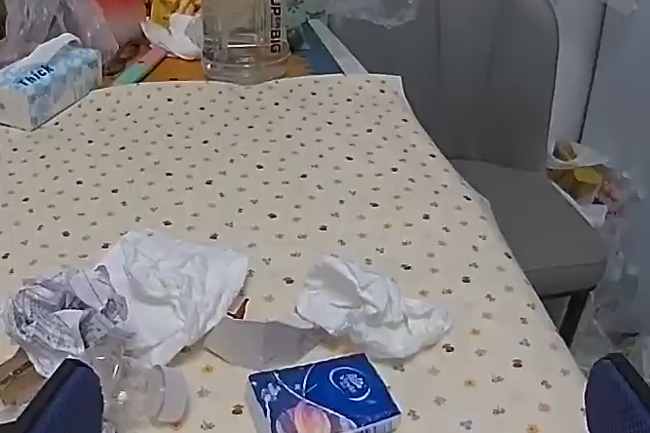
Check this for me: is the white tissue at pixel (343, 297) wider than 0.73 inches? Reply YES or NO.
YES
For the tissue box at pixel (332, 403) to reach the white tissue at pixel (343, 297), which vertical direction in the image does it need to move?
up
